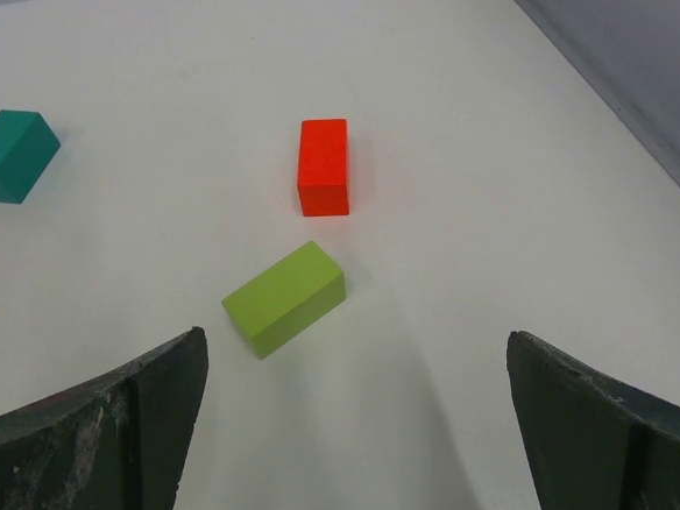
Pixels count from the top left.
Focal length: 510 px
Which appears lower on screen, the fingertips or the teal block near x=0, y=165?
The fingertips.
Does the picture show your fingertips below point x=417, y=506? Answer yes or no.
No.
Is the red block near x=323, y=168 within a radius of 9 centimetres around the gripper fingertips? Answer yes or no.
No.
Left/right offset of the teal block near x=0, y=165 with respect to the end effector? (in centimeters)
left by 19.5
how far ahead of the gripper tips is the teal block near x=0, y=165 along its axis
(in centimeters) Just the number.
13.7
